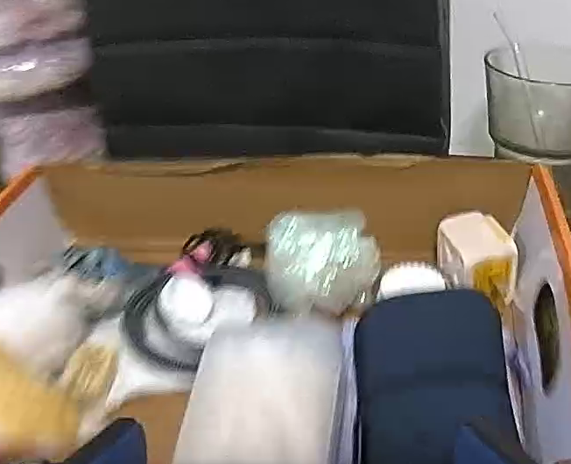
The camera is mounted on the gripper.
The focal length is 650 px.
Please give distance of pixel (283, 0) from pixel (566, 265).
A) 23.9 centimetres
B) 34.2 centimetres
A
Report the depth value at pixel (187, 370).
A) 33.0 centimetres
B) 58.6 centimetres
A
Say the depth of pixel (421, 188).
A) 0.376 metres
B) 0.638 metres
A
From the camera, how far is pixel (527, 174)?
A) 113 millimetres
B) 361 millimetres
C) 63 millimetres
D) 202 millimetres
B
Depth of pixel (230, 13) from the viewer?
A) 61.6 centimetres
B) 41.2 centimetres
B
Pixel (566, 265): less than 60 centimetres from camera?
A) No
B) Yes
B
